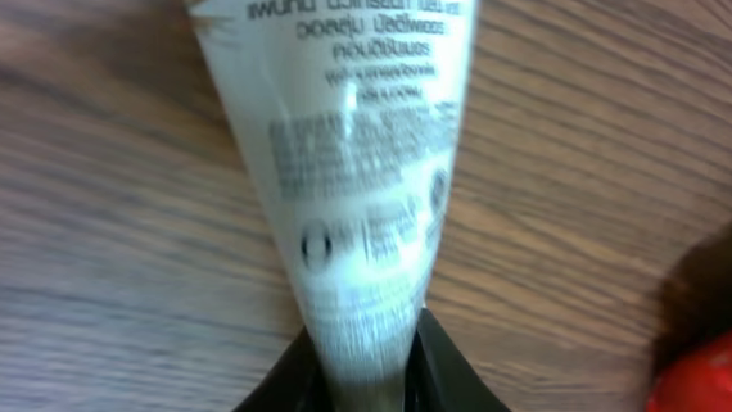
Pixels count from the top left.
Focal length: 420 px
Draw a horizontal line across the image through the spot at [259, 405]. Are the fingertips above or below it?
Above.
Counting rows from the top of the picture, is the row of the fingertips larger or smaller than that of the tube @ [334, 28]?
Larger.
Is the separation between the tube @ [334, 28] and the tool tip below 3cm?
No.
